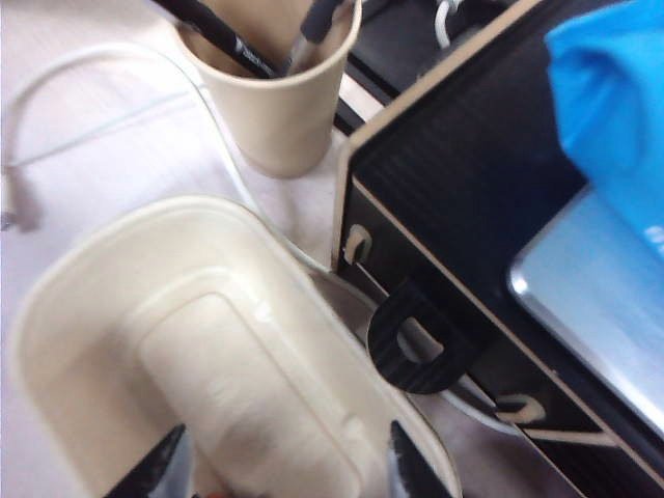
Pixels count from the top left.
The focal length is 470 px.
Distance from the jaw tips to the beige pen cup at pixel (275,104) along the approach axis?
5.2 in along the approach axis.
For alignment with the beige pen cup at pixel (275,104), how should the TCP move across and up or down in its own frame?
Move the gripper 0.8 in to the left and 1.2 in up.
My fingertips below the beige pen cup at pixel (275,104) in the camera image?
Yes.
